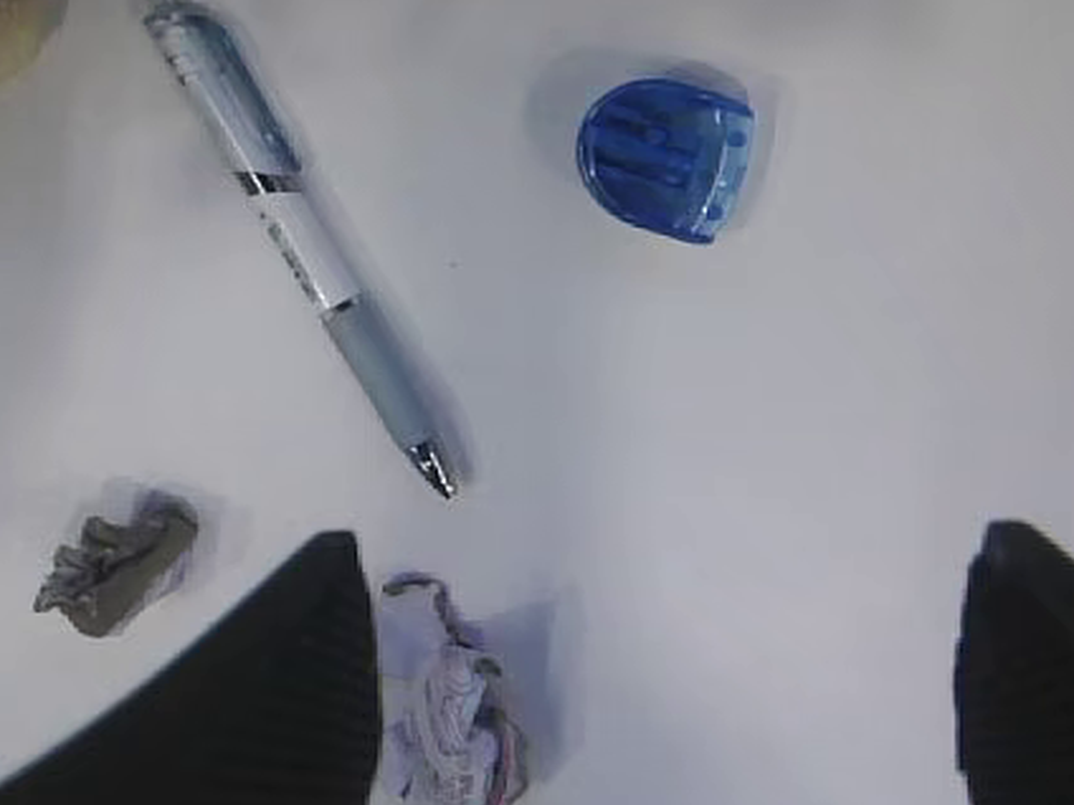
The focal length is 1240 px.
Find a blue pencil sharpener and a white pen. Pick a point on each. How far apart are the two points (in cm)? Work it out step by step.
Blue pencil sharpener: at (662, 145), depth ≈ 29.7 cm
White pen: at (191, 34), depth ≈ 30.3 cm
Gap across the image ≈ 11.8 cm
Depth gap = 30.3 - 29.7 = 0.6 cm
Distance = √(gap across the image² + depth gap²) = √(11.8² + 0.6²) = 11.8 cm
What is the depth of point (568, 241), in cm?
31.4
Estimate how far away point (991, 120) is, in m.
0.307
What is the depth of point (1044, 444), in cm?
31.6
